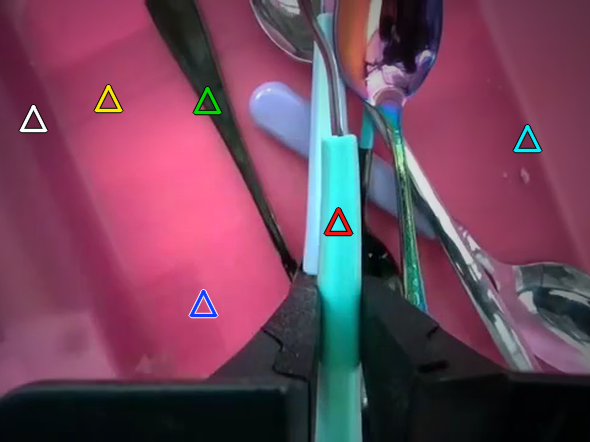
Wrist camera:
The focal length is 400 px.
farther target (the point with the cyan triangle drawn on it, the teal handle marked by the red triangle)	the point with the cyan triangle drawn on it
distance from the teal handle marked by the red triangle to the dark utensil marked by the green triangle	8 centimeters
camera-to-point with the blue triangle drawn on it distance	16 centimeters
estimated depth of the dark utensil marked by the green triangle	15 centimeters
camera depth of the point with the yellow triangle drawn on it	15 centimeters
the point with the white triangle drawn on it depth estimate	15 centimeters
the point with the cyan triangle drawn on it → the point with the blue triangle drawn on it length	14 centimeters
